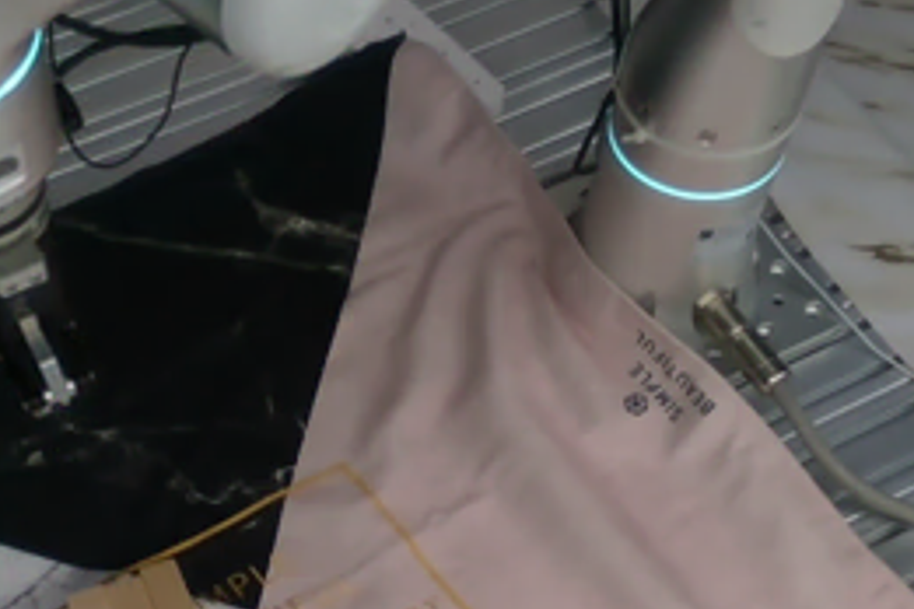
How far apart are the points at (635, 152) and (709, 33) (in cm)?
12.2
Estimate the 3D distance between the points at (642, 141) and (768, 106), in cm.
8.8
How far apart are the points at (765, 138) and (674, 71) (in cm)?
8.5
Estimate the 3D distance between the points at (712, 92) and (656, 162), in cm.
7.7
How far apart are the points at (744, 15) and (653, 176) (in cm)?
15.6
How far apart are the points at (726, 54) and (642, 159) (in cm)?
11.5
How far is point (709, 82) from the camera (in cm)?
102.1
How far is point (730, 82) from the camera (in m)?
1.017
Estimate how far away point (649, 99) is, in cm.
106.2
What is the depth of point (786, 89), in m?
1.034
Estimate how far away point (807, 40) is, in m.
1.002
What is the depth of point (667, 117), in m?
1.060
